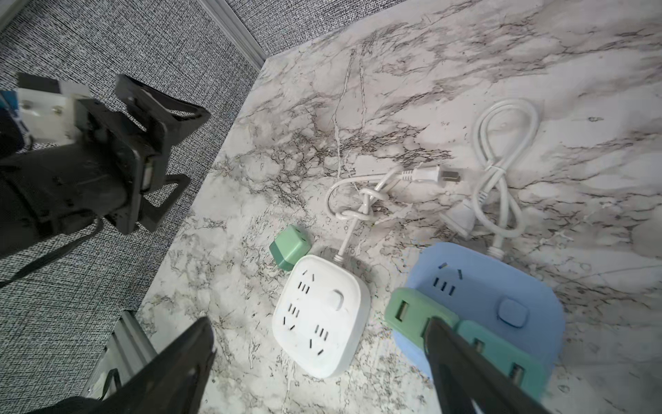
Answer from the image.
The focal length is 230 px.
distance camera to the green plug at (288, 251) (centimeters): 31.2
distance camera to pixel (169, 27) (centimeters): 57.0
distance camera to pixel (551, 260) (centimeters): 18.7
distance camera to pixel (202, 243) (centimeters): 49.3
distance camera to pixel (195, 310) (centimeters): 41.2
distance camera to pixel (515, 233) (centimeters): 18.9
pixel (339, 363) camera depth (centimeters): 21.7
